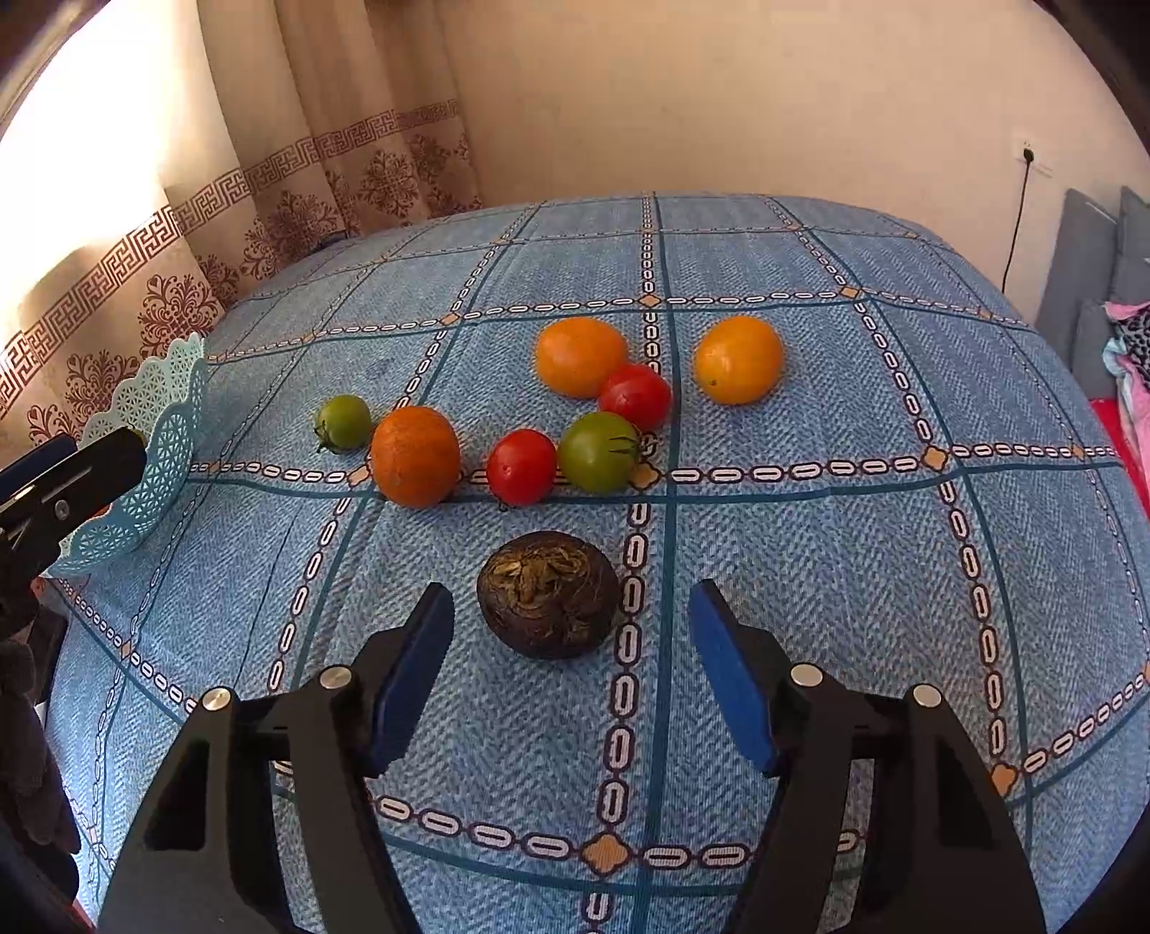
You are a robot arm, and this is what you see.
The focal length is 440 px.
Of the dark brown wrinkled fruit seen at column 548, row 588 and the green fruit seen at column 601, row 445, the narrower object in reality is the green fruit.
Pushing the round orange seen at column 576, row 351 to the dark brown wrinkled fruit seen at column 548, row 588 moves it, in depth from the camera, closer
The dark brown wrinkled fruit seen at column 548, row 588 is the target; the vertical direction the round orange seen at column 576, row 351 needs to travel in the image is down.
